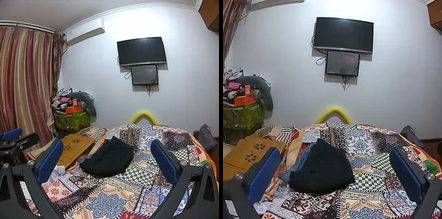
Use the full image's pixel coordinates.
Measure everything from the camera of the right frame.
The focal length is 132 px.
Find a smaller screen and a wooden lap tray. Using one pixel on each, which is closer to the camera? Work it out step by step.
Smaller screen: at (342, 64), depth: about 149.4 cm
Wooden lap tray: at (248, 154), depth: about 63.5 cm
Depths: 63.5 < 149.4
Answer: wooden lap tray
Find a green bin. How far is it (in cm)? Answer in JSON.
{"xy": [240, 116], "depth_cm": 121.3}
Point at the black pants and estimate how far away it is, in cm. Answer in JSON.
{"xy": [322, 169], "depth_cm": 57.3}
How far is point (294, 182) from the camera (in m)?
0.470
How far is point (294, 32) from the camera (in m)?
1.426
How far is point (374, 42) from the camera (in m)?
1.486
